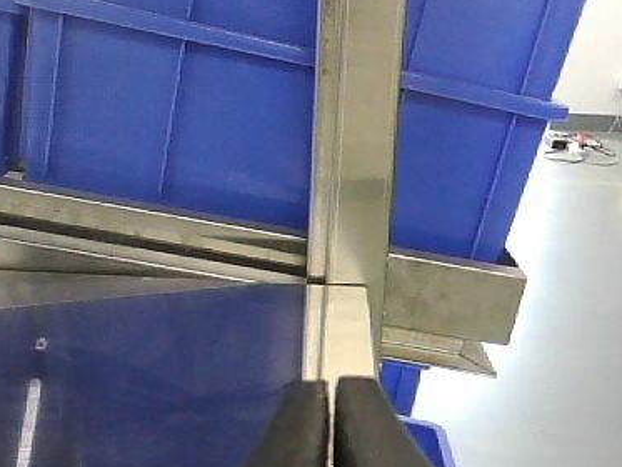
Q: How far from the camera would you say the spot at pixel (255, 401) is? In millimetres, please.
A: 490 millimetres.
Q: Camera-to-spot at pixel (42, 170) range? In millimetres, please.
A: 742 millimetres.
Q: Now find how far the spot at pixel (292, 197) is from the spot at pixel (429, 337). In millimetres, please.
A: 181 millimetres.
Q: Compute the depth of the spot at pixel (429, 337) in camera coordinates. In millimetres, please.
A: 762 millimetres.
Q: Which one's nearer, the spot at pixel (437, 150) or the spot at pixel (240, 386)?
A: The spot at pixel (240, 386).
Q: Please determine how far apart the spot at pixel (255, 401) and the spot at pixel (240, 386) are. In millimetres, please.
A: 20 millimetres.
